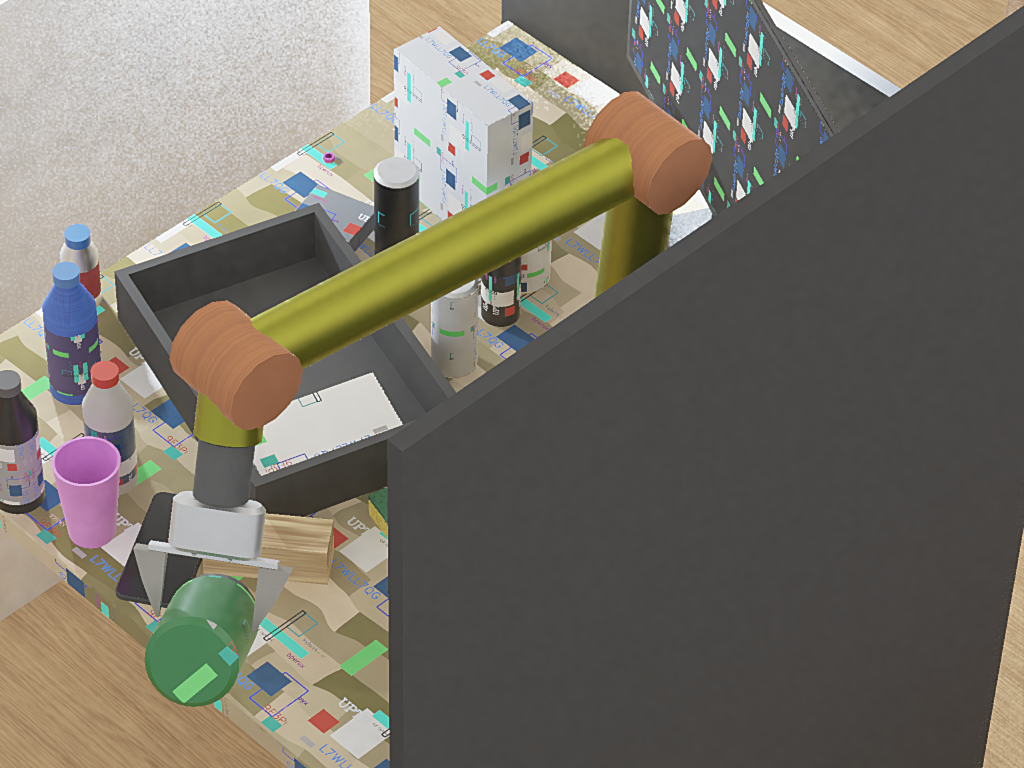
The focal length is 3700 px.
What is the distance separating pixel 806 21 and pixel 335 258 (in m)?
1.90

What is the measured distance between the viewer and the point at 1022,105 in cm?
385.6

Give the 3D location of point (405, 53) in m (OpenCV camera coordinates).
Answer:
(-0.124, -0.385, 4.313)

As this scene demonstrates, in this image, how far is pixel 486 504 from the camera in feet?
11.42

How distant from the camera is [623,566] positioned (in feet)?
12.31

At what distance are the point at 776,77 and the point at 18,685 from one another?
1.58 meters

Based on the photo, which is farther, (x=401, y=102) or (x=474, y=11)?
(x=474, y=11)

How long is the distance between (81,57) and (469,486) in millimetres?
1319

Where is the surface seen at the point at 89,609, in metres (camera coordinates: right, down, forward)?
(-0.581, 0.310, 5.089)

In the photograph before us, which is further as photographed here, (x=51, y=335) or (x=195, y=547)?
(x=51, y=335)

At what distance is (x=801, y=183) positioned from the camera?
359.7cm

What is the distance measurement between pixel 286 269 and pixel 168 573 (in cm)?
49.8

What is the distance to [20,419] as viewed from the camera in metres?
3.98

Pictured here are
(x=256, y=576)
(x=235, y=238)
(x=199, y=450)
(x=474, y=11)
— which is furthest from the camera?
(x=474, y=11)

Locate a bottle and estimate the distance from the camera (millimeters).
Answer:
(70, 335), 4108 millimeters

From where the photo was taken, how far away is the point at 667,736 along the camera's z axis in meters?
4.04

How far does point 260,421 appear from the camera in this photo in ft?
11.35

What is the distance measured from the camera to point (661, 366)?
141.22 inches

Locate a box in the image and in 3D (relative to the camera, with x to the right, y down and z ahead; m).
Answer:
(458, 123), at (-0.062, -0.301, 4.277)
